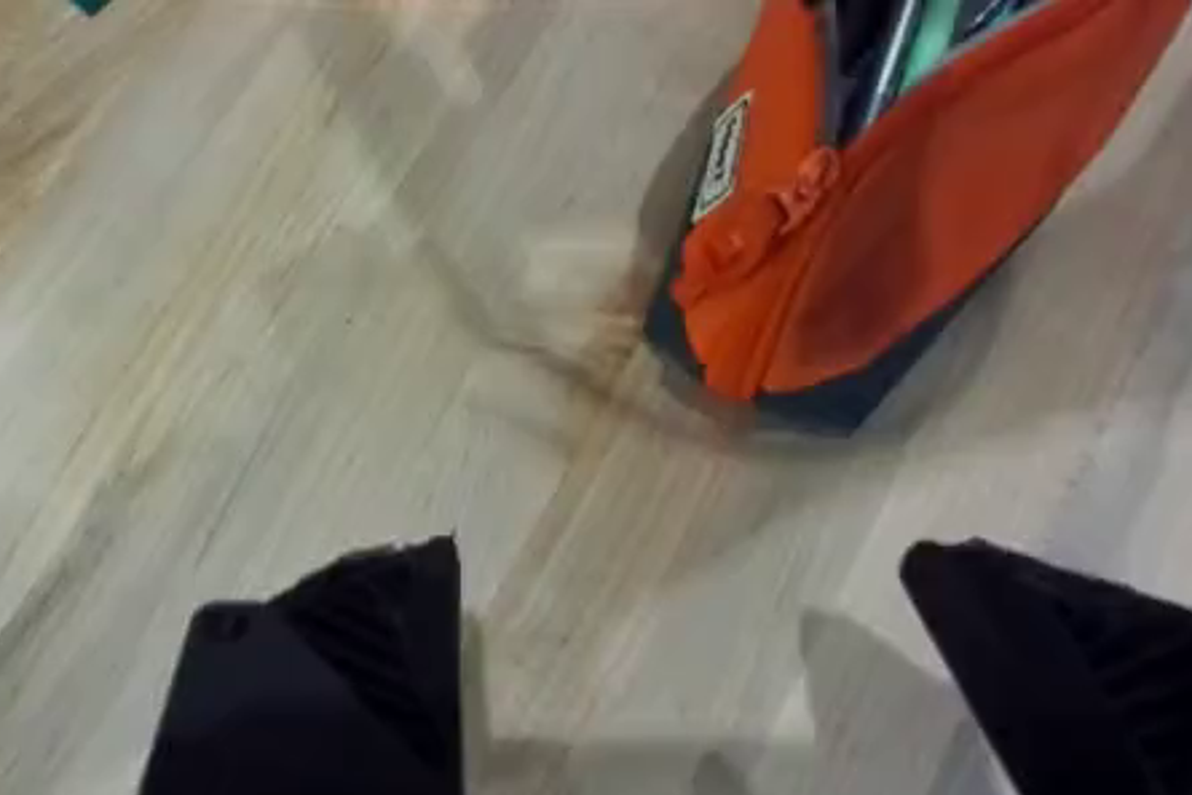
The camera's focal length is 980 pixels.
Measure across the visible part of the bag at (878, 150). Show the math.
True size: about 9.5 cm
Endpoints: (743, 65), (1018, 240)
Size in pixels = sqrt((1018 - 743)^2 + (240 - 65)^2) = 326 px
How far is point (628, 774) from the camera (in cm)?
28.7
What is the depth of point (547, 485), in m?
0.316
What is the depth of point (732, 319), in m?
0.272
